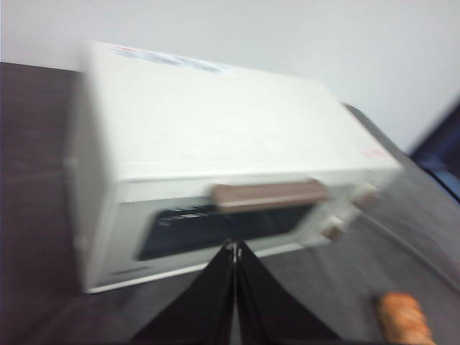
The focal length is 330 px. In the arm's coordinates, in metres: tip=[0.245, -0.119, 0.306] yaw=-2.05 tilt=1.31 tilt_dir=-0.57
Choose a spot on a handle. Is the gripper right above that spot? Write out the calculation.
Handle: at (270, 195)
Spot straight below the gripper: below the image
Offset right in the image ~ 0.062 m
Offset up in the image ~ 0.148 m
Image right, in the arm's axes = (cos(yaw), sin(yaw)) = (cos(-2.05), sin(-2.05)) = (-0.461, -0.887)
Image up, in the arm's axes = (-sin(yaw), cos(yaw)) = (0.887, -0.461)
Move = offset right * image right + offset up * image up = 0.062 * (-0.461, -0.887) + 0.148 * (0.887, -0.461) = (0.103, -0.123) m
New position = tip + move = (0.245, -0.119) + (0.103, -0.123) = (0.348, -0.242) m
Distance to move = sqrt(0.103**2 + (-0.123)**2) = 0.160 m
Lined up (within 0.02 m)? 0.160 >= 0.02, so no
